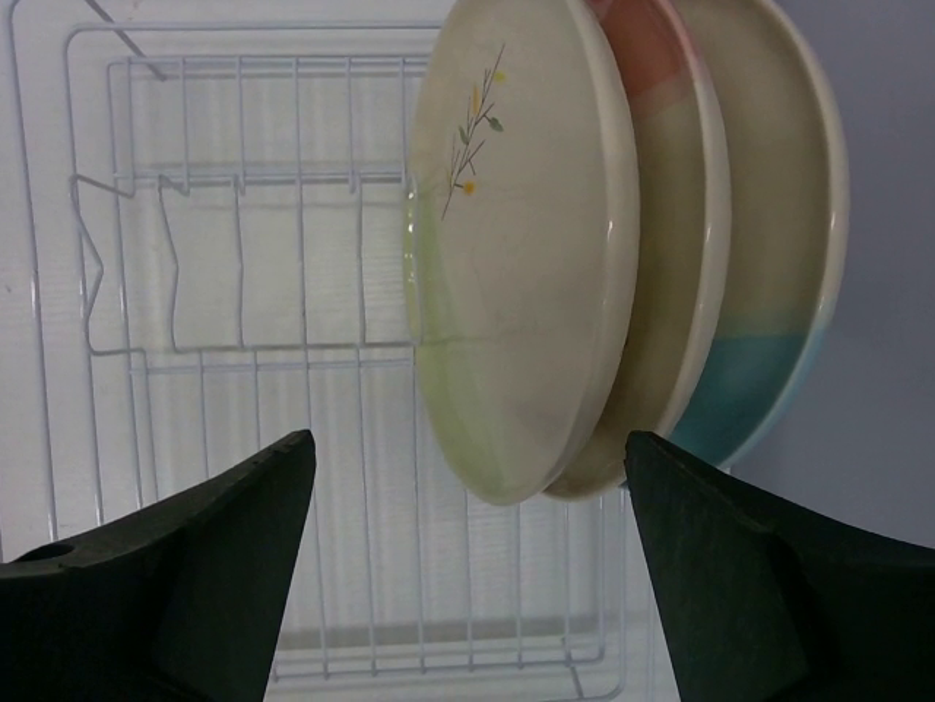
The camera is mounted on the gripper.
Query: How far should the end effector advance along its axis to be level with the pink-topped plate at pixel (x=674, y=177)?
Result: 6.6 cm
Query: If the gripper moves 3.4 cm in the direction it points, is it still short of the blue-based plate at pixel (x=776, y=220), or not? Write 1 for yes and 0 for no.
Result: 1
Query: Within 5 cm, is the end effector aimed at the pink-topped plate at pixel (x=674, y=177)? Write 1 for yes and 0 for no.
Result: 0
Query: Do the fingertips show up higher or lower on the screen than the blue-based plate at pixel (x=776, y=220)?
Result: lower
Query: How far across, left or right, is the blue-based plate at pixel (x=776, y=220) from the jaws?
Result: 9.4 cm to the right
